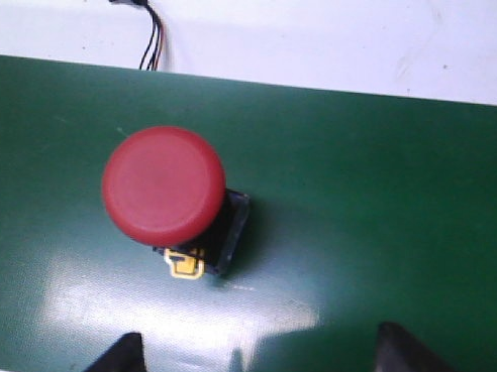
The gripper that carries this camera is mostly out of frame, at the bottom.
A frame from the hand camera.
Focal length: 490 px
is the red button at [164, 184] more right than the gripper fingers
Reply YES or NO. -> NO
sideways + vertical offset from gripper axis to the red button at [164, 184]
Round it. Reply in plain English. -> Aligning the claw with the red button at [164, 184] in the end effector's frame takes 3 centimeters to the left and 3 centimeters up.
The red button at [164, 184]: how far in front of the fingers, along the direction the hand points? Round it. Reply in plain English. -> Projected onto the approach axis, the distance from the fingertips to the red button at [164, 184] comes to 4 centimeters.
